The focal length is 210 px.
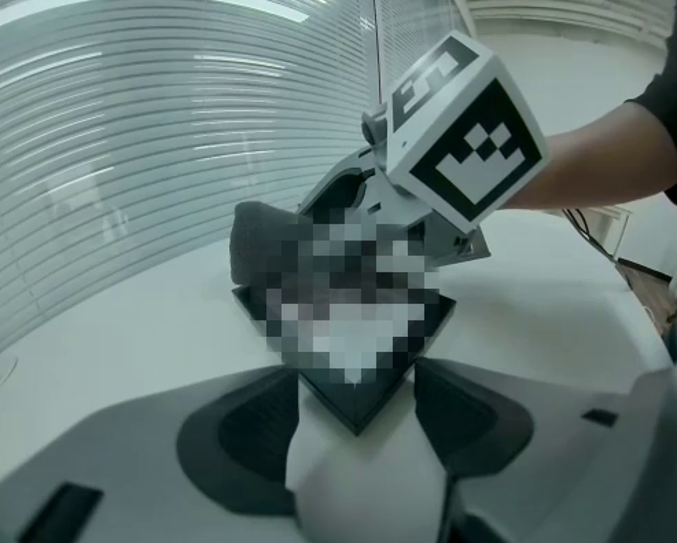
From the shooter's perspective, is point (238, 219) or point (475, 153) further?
point (238, 219)

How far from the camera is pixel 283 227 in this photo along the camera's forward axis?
6.39 inches

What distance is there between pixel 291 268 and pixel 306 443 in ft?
0.406

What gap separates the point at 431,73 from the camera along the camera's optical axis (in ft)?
0.297

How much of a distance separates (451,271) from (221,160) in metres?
0.412

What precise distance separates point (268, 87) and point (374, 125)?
37.3cm

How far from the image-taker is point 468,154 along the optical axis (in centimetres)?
8.9

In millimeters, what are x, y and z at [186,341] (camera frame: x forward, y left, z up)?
(147, 125, -59)

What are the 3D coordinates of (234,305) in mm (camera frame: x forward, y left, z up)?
(187, 99, -33)

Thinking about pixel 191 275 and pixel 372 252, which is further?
pixel 191 275

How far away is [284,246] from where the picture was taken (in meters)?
0.167

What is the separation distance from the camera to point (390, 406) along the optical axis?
0.101m

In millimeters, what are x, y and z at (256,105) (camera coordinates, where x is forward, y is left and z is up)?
(320, 166, 321)

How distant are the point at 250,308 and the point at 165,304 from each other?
4.91 inches

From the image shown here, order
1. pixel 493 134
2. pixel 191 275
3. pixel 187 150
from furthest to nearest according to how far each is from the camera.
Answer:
1. pixel 187 150
2. pixel 191 275
3. pixel 493 134

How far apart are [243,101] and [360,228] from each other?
0.387 meters

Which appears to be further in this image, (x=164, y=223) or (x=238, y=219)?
(x=164, y=223)

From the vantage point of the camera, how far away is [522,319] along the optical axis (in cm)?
13.6

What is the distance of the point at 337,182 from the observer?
0.168 meters

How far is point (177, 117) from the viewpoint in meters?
0.239

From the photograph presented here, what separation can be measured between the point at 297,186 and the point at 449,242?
16.62 inches

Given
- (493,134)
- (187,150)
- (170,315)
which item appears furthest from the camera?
(187,150)

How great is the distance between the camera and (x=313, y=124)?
0.429 metres
